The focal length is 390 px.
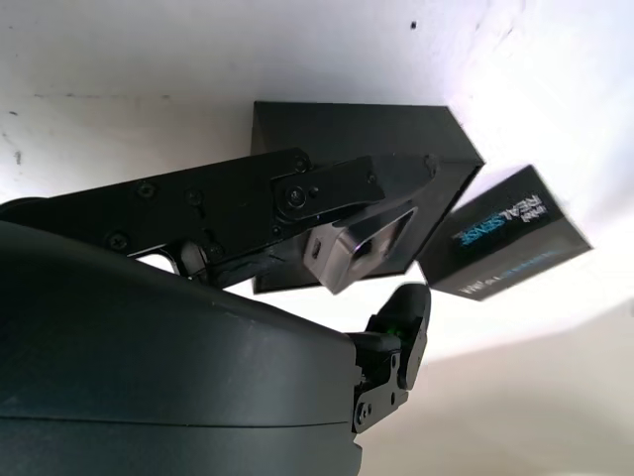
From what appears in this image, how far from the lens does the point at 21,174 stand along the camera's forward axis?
14.2cm

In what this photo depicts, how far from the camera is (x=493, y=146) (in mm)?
207

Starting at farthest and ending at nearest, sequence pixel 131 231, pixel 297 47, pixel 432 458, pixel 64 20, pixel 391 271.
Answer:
pixel 432 458 → pixel 391 271 → pixel 297 47 → pixel 64 20 → pixel 131 231

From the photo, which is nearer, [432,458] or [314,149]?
[314,149]

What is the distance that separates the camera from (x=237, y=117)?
0.147 metres

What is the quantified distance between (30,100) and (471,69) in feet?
0.523

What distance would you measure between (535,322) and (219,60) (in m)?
0.722

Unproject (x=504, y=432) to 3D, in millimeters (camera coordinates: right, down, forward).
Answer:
(490, 530, 1055)

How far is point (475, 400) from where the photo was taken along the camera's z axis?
109.3 cm

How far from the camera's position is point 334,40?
0.433 feet

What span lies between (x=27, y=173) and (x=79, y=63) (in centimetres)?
5.4

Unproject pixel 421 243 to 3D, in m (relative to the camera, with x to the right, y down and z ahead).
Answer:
(0.048, 0.002, 0.193)

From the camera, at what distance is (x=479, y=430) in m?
1.052

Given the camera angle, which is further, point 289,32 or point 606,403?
point 606,403

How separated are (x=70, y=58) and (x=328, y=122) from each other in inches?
3.27

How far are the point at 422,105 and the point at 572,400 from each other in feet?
4.157

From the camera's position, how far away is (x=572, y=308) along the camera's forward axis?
2.212 ft

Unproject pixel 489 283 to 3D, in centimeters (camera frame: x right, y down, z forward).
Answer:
(11.8, 3.2, 27.9)

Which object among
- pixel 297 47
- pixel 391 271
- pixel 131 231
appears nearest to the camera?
pixel 131 231

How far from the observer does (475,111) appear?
0.180m

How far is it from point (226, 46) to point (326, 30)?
0.109 ft

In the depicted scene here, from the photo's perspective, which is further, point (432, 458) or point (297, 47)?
point (432, 458)

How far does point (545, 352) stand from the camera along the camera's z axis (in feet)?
3.855
